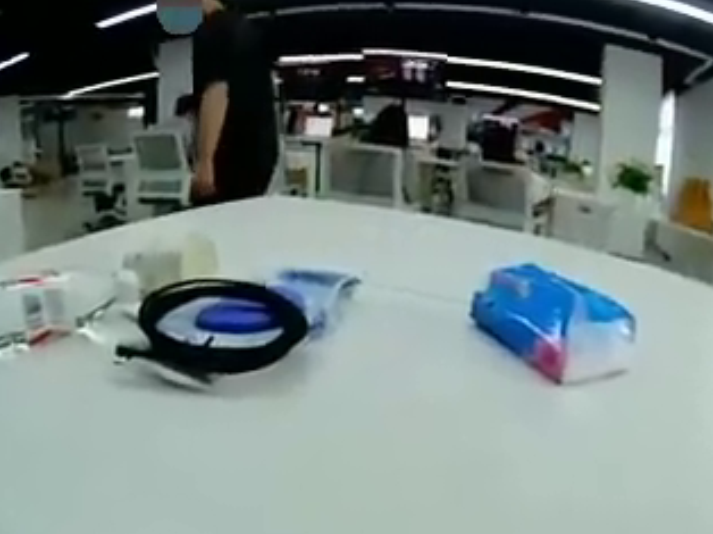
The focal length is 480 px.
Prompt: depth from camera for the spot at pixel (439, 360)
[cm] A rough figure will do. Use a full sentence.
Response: From the viewpoint of this photo, the spot at pixel (439, 360) is 40 cm away.

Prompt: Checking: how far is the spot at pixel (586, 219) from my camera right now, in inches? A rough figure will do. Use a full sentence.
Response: The camera sees the spot at pixel (586, 219) at a depth of 123 in.

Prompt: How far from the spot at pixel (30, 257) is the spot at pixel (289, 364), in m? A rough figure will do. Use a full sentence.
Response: The real-world distance between the spot at pixel (289, 364) and the spot at pixel (30, 257) is approximately 0.52 m.

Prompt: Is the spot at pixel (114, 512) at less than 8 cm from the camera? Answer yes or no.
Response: No

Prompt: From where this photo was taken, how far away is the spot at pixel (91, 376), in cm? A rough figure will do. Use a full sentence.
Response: The camera is separated from the spot at pixel (91, 376) by 31 cm.

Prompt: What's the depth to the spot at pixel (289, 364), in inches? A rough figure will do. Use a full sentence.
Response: From where the picture was taken, the spot at pixel (289, 364) is about 14 in away.

